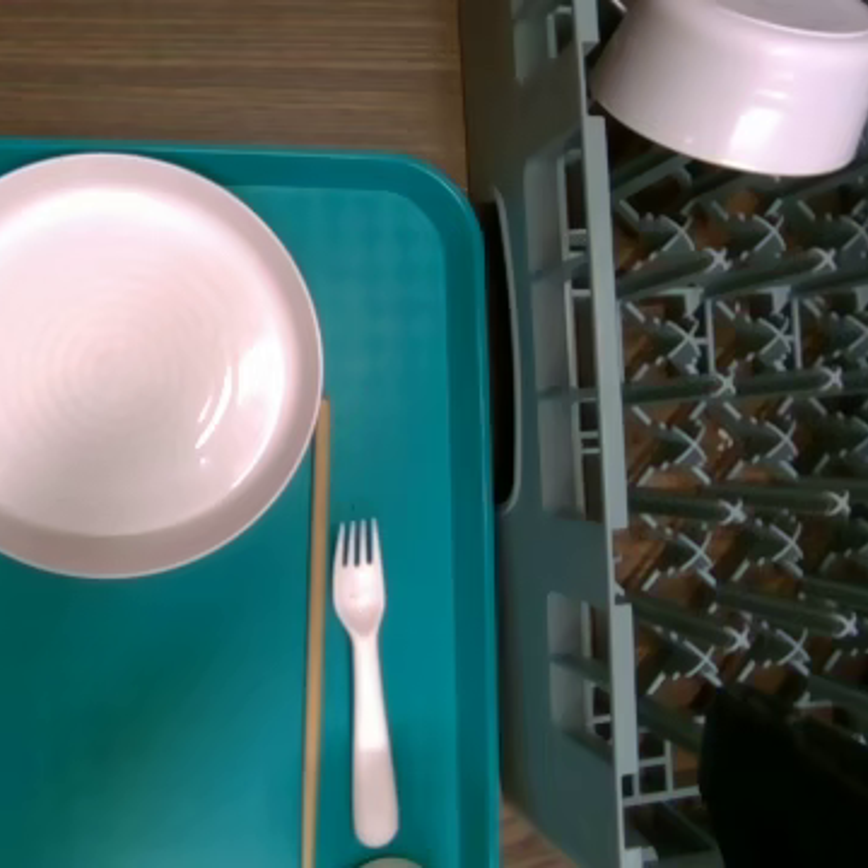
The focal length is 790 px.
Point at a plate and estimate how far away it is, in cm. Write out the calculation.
Location: (107, 365)
Edge pixels: (103, 155), (103, 577)
Span in pixels = 577 - 155 = 422 px
Actual span ≈ 18.5 cm
Distance from the camera = focal length × actual span / span in pixels = 790 × 18.5 / 422 = 34.6 cm
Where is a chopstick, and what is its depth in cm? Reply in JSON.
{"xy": [321, 425], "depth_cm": 37.6}
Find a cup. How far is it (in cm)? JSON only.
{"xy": [741, 80], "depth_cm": 31.1}
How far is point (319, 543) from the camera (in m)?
0.374
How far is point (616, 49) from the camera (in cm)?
32.7
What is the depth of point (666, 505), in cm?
35.7
